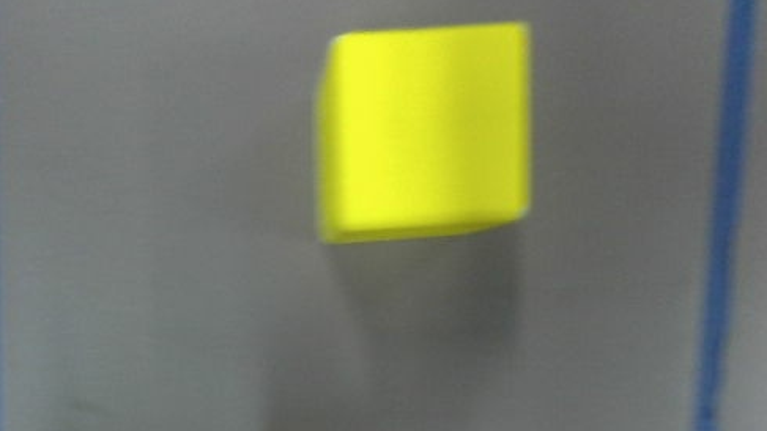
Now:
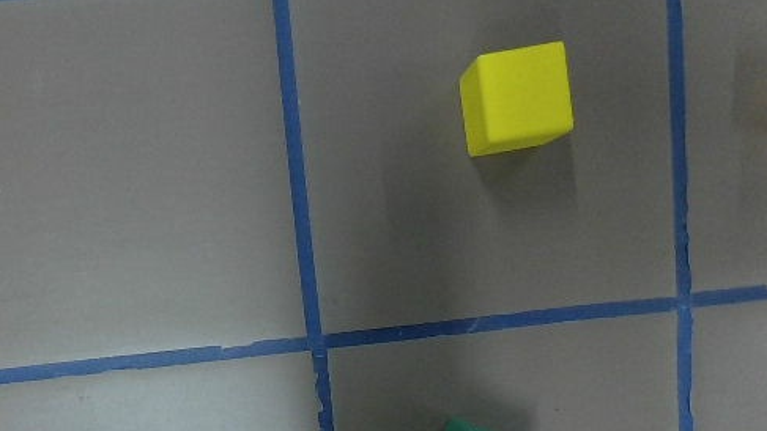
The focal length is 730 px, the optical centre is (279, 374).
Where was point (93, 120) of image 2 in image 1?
out of view
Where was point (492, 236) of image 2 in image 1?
[353, 398]
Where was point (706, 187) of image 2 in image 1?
[758, 347]
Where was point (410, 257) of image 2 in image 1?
[190, 422]
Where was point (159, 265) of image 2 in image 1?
out of view
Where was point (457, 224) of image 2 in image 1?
[288, 367]
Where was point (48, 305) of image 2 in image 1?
out of view
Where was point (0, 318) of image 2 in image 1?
out of view
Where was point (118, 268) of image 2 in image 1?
out of view
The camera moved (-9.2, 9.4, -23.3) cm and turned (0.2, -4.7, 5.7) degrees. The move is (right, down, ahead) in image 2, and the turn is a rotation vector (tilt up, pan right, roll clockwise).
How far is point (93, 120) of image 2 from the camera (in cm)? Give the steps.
Match in image 1: out of view, so can't triangulate
Depth by eye ≈ 46.1 cm
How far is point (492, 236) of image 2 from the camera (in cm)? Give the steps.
Match in image 1: (353, 398)
Lens distortion: small
Without the rotation = (353, 398) rotated by (-0.2, 4.7, -5.7) degrees = (416, 390)
Shift in y = 390 - 236 = 154 px
Pixels from centre = 390 - 374 = 16 px
Depth = (focal length * move down - pixels from centre * move ahead) / shift = (730 * 9.4 - 16 * (-23.3)) / 154 = (6862 - (-372.8)) / 154 = 7234.8 / 154 = 47.0 cm
